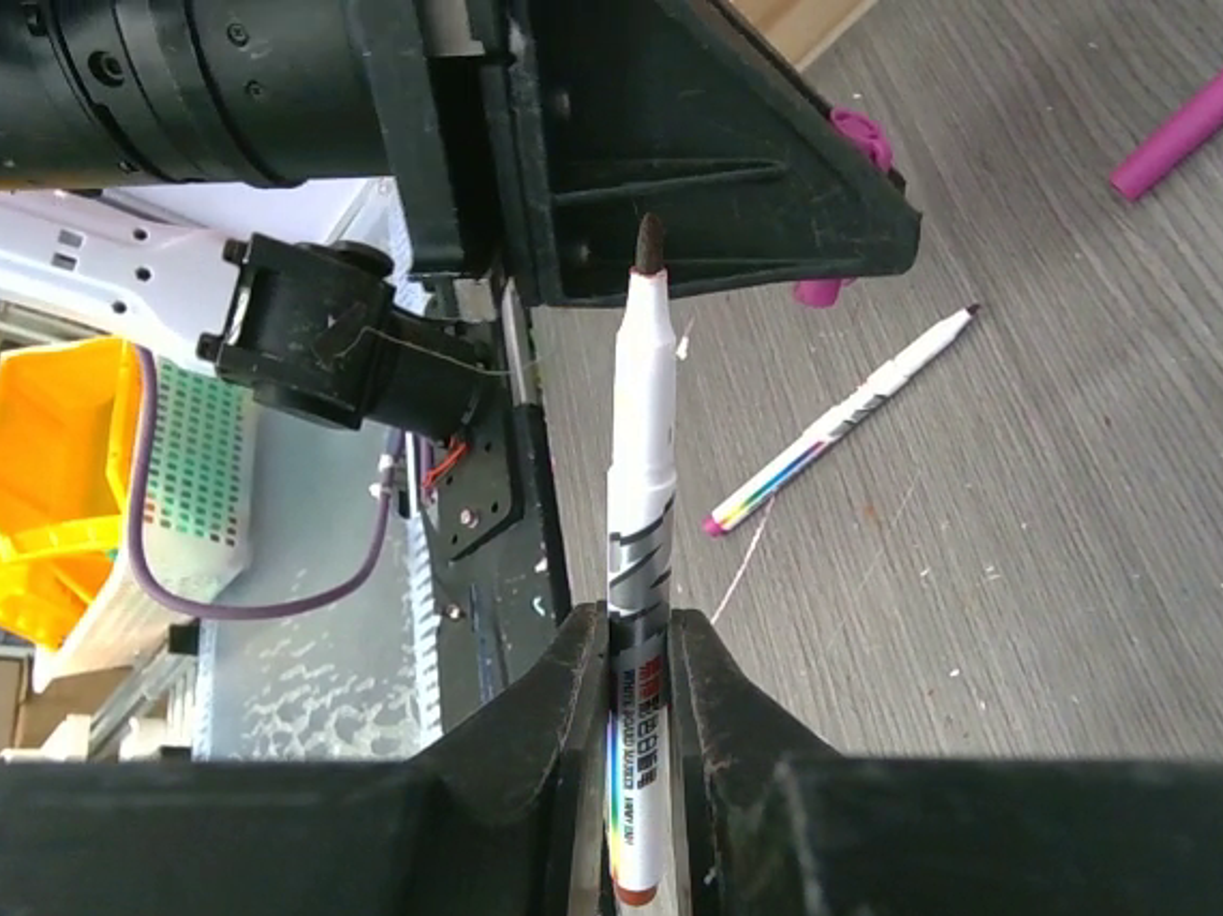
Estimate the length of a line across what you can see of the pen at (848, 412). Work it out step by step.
Physical size ≈ 13.1 cm
Edges: (707, 531), (977, 305)
Apparent size = √((977 − 707)² + (531 − 305)²) = 352 px
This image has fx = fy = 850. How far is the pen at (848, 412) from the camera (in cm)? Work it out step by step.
Depth = focal length × physical size ÷ apparent size = 850 × 13.1 ÷ 352 = 31.6 cm
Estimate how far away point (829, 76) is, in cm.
36.0
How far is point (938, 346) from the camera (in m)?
0.29
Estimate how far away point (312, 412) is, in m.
0.42
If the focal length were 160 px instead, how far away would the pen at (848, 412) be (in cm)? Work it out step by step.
Depth = focal length × physical size ÷ apparent size = 160 × 13.1 ÷ 352 = 6.0 cm
